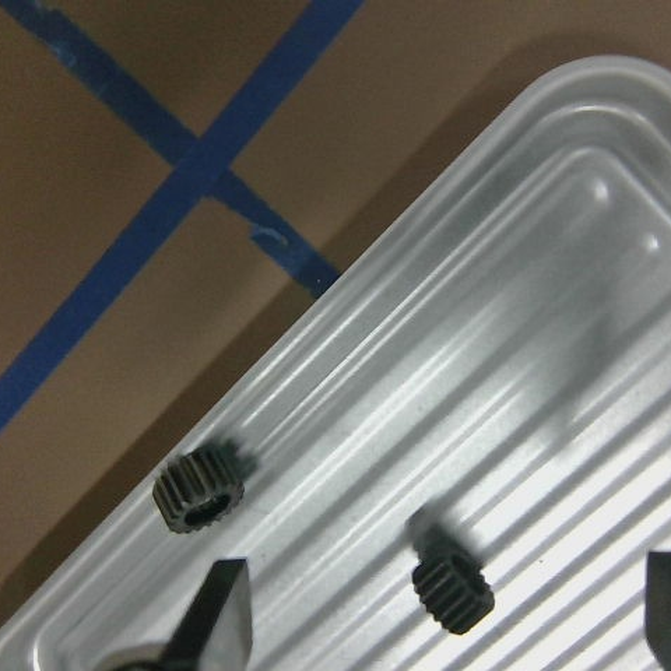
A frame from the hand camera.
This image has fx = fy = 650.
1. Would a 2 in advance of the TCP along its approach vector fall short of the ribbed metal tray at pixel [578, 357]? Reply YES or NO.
NO
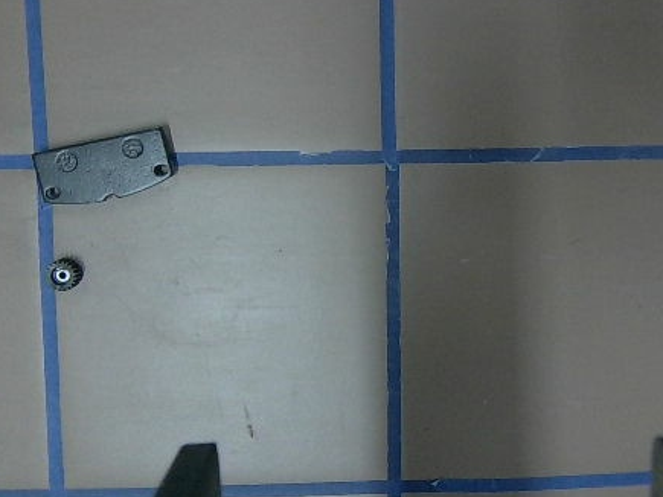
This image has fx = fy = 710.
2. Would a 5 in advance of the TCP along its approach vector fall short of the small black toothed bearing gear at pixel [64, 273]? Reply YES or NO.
YES
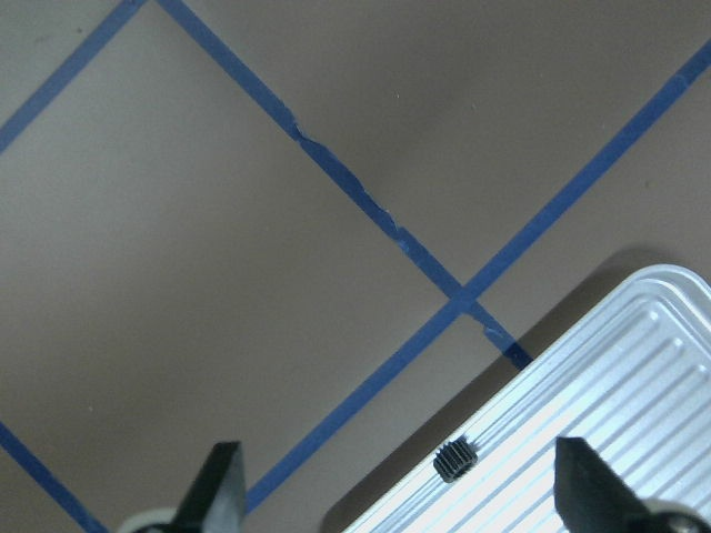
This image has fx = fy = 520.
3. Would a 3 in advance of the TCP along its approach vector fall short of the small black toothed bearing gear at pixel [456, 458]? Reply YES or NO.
YES
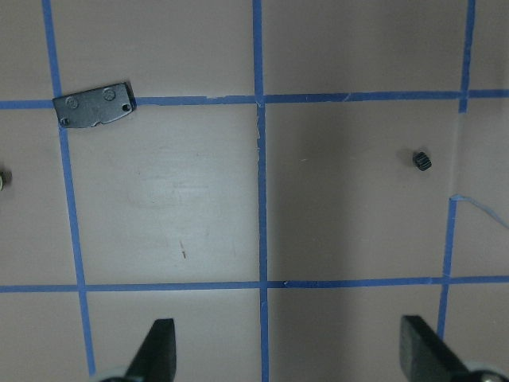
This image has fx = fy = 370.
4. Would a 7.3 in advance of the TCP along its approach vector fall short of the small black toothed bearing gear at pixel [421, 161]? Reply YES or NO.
YES
